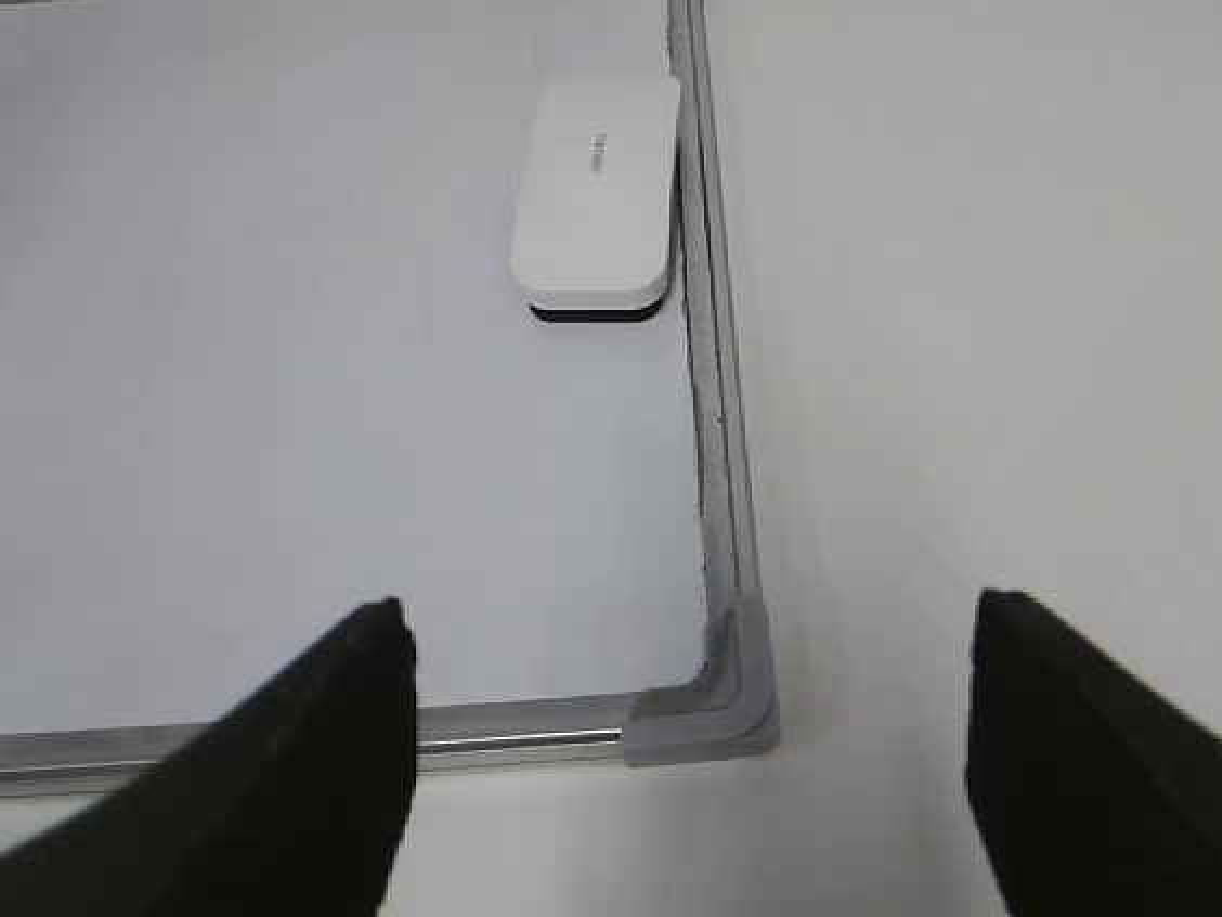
What gripper opening do I need for the eraser at 601,200?

0.068 m.

please estimate depth for the eraser at 601,200

0.458 m.

